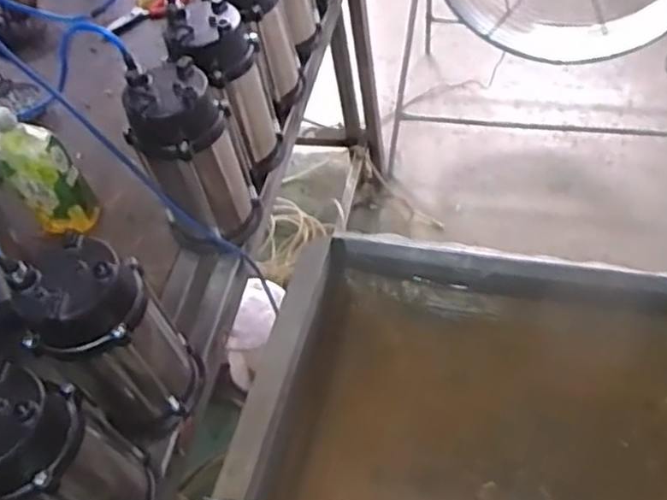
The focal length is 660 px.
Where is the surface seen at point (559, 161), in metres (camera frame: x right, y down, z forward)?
(0.740, -0.288, 2.091)

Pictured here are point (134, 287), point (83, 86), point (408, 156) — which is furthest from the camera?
point (408, 156)

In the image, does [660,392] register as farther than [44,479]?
Yes

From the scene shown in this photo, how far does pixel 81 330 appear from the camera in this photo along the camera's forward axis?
27.56 inches

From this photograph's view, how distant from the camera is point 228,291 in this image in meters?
0.997

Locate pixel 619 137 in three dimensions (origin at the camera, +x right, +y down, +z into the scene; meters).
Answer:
(0.925, -0.363, 2.054)

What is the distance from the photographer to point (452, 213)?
201.4cm

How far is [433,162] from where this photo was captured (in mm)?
2200

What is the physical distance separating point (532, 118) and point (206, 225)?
4.917 feet

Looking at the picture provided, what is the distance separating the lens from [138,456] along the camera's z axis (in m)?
0.805

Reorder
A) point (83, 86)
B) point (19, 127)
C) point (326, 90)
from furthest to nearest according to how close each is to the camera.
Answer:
point (326, 90), point (83, 86), point (19, 127)

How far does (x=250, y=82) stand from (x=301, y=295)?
0.336 metres

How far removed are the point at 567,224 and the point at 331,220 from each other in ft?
2.346

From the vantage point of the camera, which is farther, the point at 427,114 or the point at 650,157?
the point at 427,114

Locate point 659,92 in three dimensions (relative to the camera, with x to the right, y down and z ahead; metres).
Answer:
(1.134, -0.545, 2.202)

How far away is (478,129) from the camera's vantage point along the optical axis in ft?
7.147

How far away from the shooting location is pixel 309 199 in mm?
2185

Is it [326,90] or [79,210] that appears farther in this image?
[326,90]

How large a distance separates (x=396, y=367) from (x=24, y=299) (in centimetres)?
54.3

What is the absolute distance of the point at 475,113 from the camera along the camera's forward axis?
86.92 inches

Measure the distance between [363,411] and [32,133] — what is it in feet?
2.058

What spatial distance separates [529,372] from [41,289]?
0.658m

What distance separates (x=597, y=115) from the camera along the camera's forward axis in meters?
2.153
